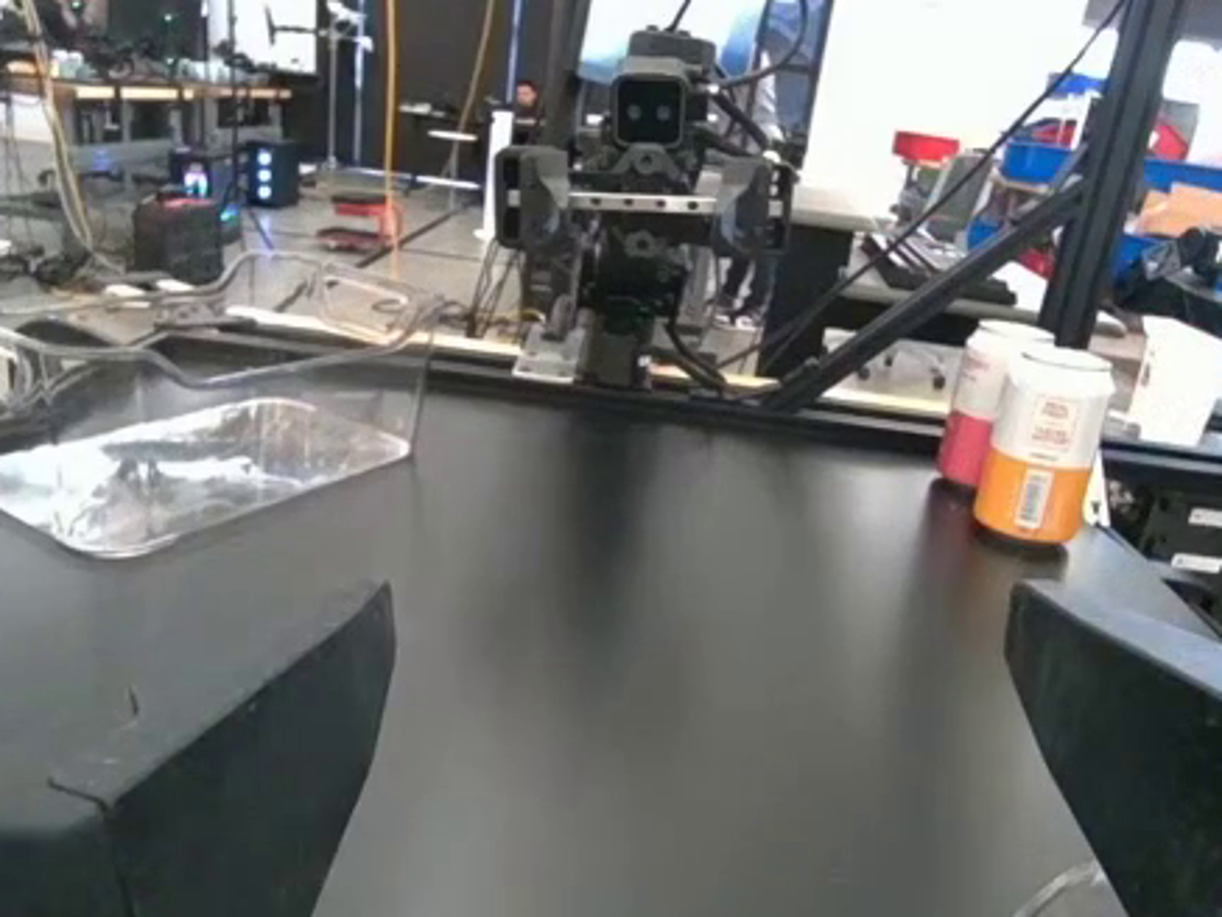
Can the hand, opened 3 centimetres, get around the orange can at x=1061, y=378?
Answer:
No.
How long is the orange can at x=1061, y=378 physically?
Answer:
About 13.5 centimetres.
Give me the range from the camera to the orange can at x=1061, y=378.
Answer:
About 60.2 centimetres.
